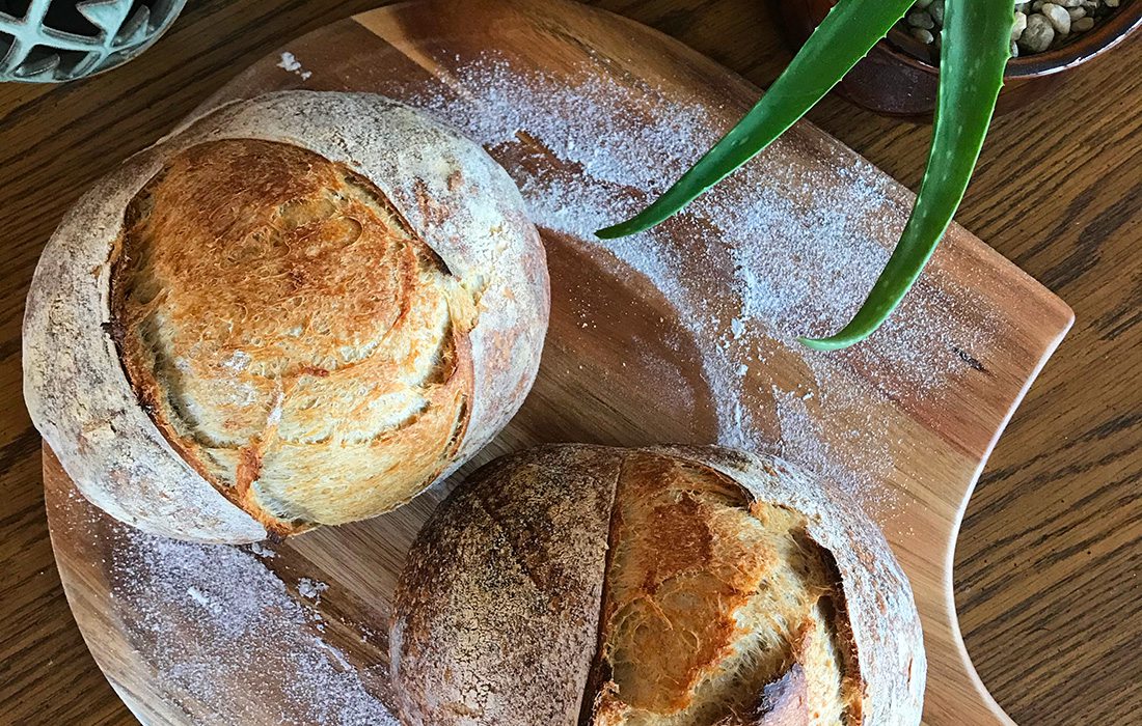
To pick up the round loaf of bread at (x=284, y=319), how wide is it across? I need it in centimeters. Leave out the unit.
21

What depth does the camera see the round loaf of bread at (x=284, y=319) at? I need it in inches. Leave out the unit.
24

